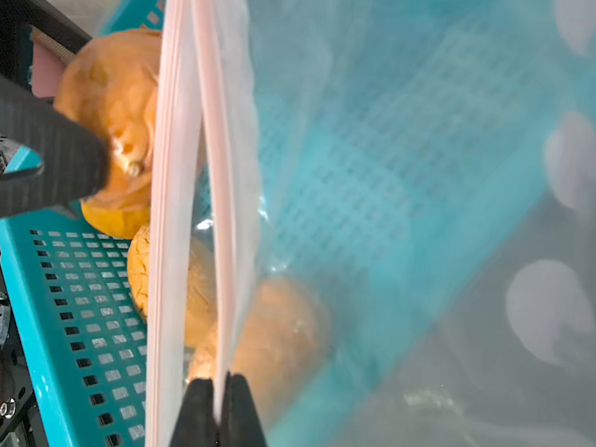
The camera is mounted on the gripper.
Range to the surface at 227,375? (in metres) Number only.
0.087
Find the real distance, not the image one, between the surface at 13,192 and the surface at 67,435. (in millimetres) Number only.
133
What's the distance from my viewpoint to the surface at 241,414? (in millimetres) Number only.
82
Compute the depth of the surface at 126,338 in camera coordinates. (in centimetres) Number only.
22.9
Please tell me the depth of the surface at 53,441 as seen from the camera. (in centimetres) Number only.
17.0
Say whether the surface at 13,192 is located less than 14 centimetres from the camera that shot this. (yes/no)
yes
